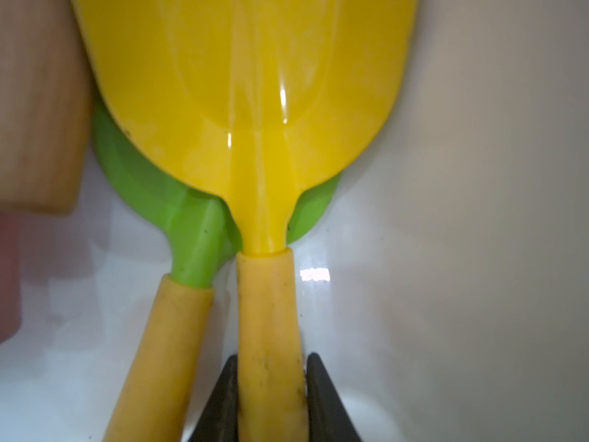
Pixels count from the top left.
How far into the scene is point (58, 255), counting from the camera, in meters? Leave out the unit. 0.072
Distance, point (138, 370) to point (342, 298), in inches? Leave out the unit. 2.8
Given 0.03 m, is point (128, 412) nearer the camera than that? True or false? False
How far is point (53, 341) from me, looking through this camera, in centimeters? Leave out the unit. 7.6
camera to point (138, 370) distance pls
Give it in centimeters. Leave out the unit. 6.6
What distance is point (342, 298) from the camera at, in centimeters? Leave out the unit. 9.6
